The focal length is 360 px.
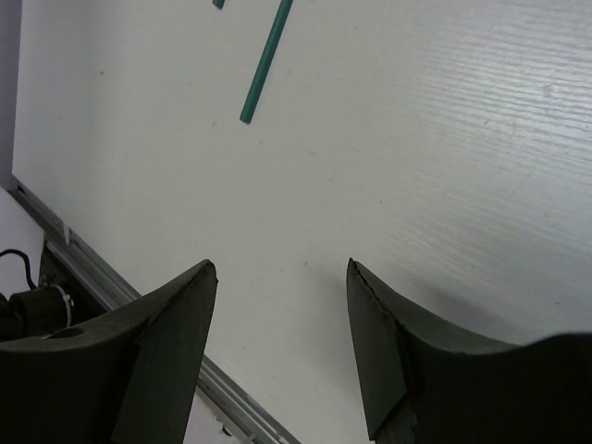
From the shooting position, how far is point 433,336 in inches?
2.87

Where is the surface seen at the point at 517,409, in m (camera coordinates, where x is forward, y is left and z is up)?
(0.042, -0.026, -0.021)

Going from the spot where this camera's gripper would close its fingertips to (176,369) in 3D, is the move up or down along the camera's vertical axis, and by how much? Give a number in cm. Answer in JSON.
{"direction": "down", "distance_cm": 2.3}

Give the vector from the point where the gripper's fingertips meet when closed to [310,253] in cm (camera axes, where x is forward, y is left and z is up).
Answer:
(10.9, -1.6, -0.2)

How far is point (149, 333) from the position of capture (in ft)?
0.268

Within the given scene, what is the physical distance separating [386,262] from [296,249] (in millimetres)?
69

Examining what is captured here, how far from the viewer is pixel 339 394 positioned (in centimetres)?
25.4

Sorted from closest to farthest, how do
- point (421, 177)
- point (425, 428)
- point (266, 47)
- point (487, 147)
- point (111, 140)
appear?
point (425, 428)
point (487, 147)
point (421, 177)
point (266, 47)
point (111, 140)

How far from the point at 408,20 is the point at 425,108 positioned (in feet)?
0.172

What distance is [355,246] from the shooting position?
0.238 meters

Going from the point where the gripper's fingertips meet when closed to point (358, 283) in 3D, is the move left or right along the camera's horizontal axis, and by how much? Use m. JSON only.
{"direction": "right", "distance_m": 0.027}

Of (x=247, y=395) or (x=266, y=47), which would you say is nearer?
(x=266, y=47)

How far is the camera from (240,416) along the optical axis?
1.051ft

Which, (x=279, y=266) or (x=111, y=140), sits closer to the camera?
(x=279, y=266)

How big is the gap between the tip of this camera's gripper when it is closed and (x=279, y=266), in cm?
12.8

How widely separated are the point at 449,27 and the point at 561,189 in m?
0.103

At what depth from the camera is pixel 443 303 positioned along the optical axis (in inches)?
8.18

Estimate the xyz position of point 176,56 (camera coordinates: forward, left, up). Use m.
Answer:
(0.328, 0.110, 0.156)

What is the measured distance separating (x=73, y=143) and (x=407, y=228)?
1.448ft

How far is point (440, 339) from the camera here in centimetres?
7.1

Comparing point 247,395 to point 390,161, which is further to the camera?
point 247,395

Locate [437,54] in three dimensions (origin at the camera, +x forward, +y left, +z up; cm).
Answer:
(20.0, -7.8, 9.6)

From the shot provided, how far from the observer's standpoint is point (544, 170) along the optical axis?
0.175 m

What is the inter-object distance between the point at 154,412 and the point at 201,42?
0.305 metres

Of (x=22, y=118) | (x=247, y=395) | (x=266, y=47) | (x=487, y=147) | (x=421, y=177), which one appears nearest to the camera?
(x=487, y=147)

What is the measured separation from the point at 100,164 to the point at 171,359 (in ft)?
1.303

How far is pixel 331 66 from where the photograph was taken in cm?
23.8
